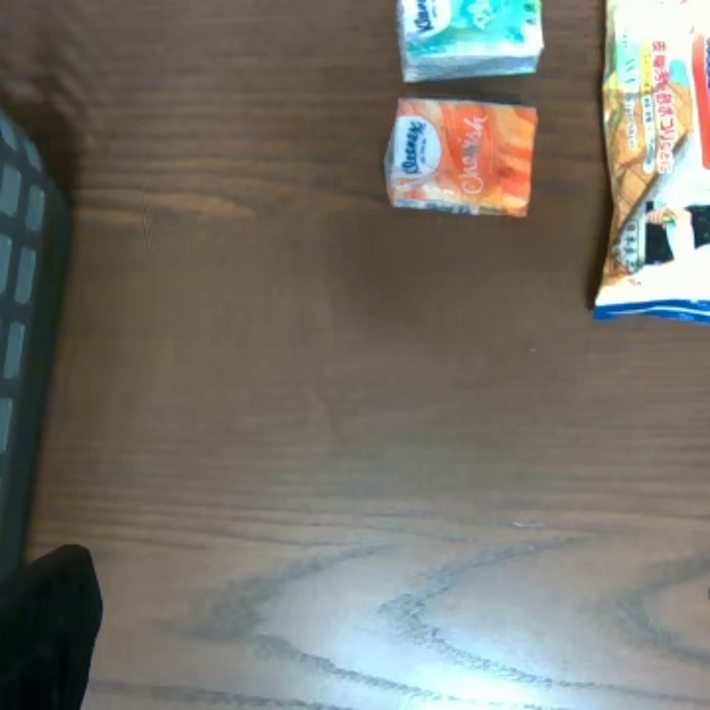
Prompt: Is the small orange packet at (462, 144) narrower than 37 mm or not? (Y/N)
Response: N

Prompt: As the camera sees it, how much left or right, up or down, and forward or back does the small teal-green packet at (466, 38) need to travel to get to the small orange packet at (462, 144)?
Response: left by 3 mm / down by 58 mm / back by 5 mm

